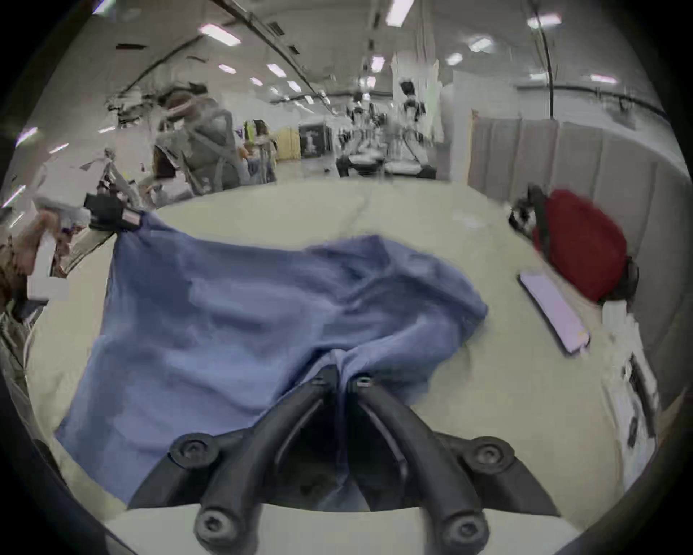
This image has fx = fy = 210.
Say the depth of the spot located at column 232, row 327. I need it in cm. Number only. Answer: 18.5
Find the depth of the point at column 364, row 135. I need it in cm. Number only. Answer: 295.3
How far from the camera would you say the point at column 440, row 135 is, in cm? Number only. Answer: 248.4
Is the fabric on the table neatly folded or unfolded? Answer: Unfolded
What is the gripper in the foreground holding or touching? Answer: A blue cloth
How far back from the lens is the point at column 369, row 209, in cm? Number only. Answer: 49.2
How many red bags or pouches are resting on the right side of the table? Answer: One
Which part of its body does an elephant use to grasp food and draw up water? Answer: An elephant uses its trunk to grasp food and draw up water.
